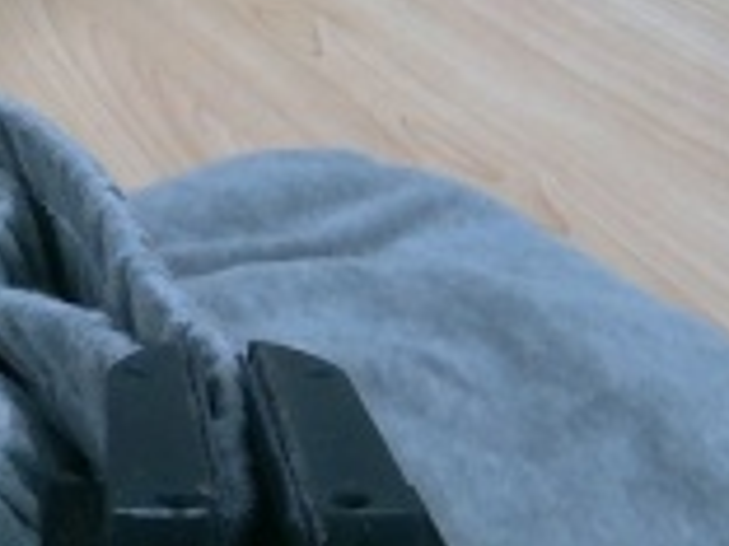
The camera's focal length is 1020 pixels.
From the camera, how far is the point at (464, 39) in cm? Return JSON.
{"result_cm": 36.2}
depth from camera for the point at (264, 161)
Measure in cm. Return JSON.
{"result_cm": 26.5}
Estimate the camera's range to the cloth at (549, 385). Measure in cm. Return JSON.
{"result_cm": 22.1}
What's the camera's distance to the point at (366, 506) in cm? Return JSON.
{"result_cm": 7.8}
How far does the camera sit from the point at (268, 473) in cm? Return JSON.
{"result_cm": 8.7}
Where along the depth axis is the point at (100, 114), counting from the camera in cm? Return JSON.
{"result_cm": 30.2}
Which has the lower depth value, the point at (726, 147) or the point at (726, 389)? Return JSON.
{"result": "point at (726, 389)"}
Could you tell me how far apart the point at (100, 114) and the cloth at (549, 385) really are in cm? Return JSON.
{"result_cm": 15.8}
